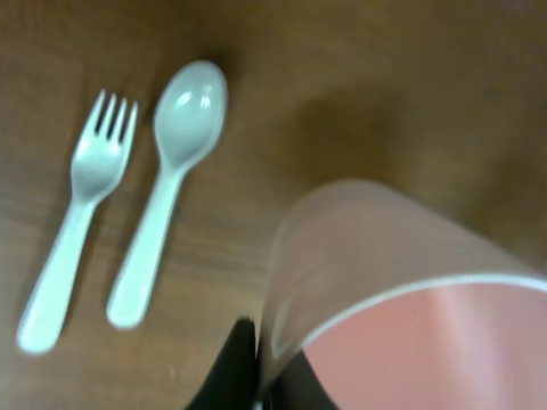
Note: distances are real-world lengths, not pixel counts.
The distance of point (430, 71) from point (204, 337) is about 21.9 centimeters.
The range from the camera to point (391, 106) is 22.3 centimeters.
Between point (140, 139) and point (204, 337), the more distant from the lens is point (204, 337).
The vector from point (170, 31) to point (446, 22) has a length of 15.5 centimeters.
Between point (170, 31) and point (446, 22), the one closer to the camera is point (170, 31).
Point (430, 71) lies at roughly 22.1 centimeters from the camera.
